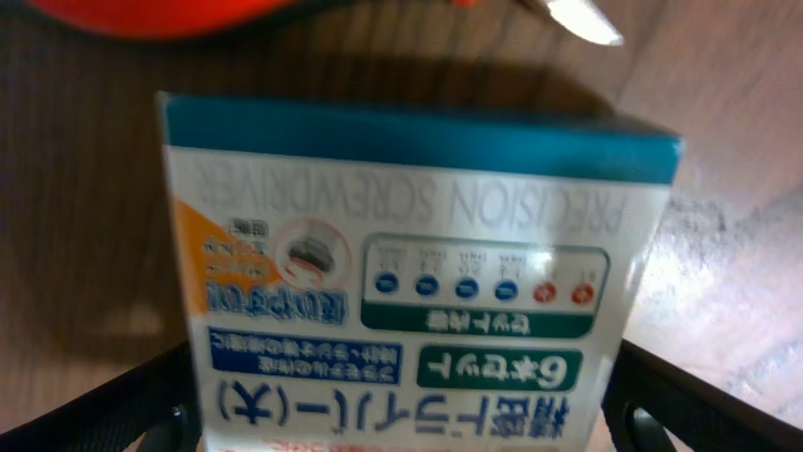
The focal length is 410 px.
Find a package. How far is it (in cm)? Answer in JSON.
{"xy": [414, 244], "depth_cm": 6.4}
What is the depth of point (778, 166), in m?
0.08
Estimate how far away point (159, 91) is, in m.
0.08
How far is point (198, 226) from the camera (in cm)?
6.4
